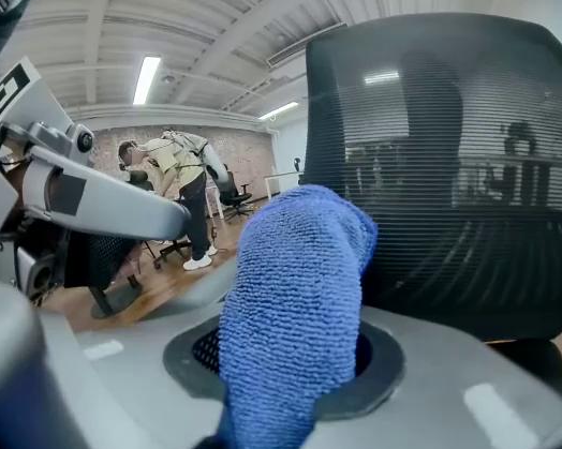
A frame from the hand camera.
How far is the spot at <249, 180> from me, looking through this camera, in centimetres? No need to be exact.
approx. 481 cm
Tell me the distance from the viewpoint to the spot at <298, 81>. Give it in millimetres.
approx. 2699 mm
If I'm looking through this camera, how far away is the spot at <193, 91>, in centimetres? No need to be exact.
approx. 258 cm
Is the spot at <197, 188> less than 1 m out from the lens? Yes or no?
no
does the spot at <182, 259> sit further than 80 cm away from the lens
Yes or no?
yes
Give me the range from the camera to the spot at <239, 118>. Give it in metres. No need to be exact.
approx. 3.88 m
